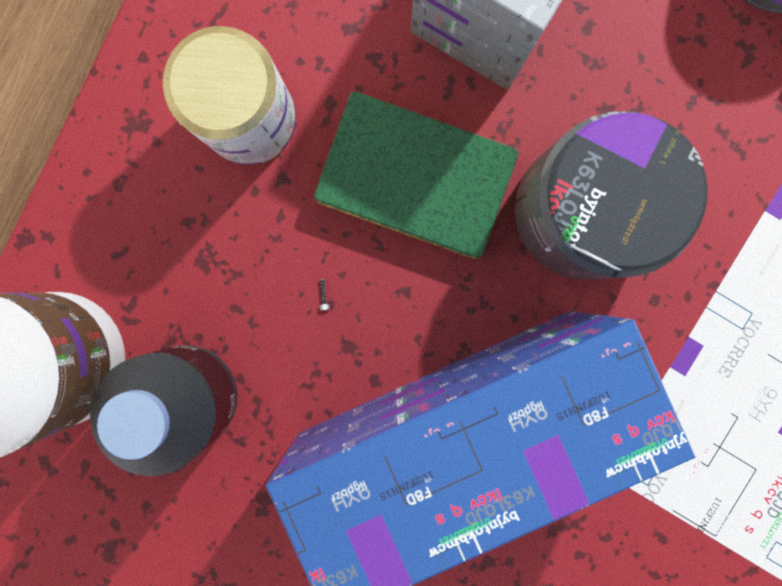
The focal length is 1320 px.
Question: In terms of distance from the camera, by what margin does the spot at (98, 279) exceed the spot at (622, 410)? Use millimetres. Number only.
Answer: 201

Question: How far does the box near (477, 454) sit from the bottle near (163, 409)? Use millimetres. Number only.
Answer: 148

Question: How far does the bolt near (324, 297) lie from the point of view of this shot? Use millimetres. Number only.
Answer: 744

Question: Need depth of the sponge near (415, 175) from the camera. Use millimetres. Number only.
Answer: 719

